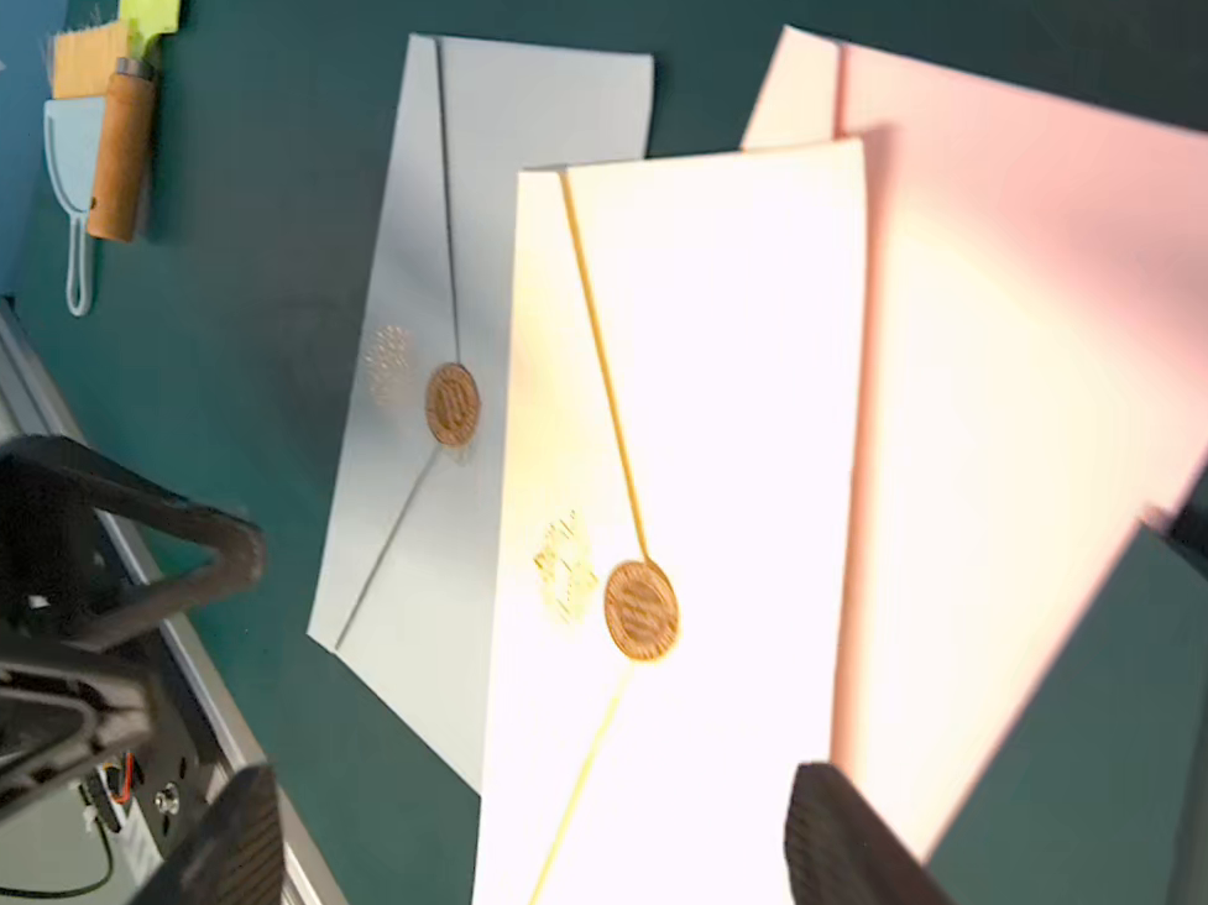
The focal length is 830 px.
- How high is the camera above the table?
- Approximately 19.2 cm.
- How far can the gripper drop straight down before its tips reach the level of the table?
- Approximately 12.1 cm.
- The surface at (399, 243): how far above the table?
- Approximately 0.0 cm.
